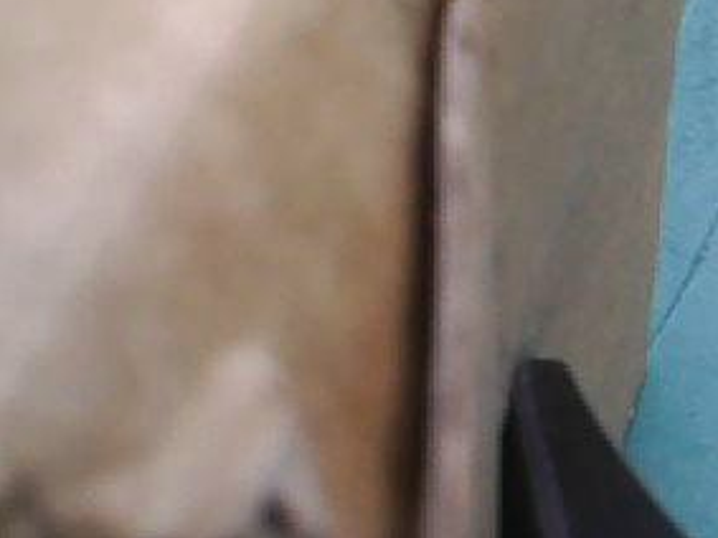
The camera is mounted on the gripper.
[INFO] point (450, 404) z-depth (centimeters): 9.2
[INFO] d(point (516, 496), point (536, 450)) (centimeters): 0.4
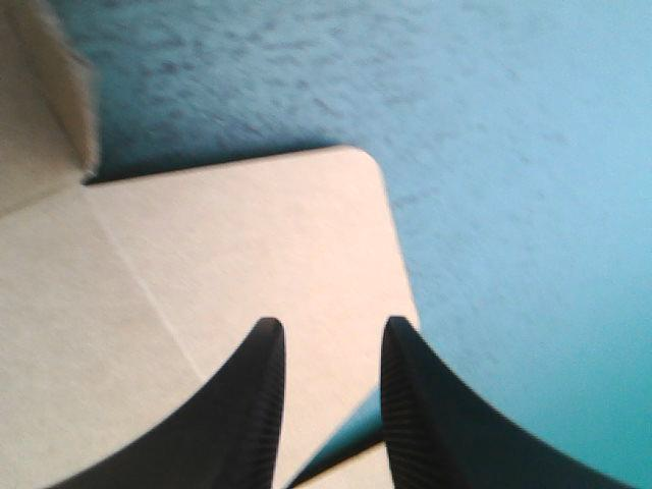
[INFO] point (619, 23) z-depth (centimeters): 22.9
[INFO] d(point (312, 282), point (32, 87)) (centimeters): 12.2
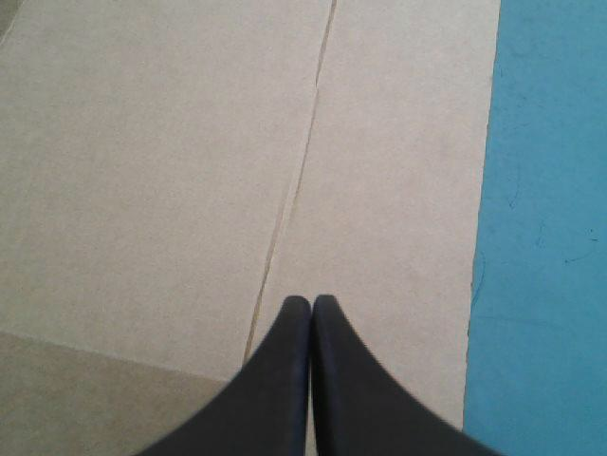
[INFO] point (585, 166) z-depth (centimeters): 25.5
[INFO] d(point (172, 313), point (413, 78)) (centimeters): 18.8
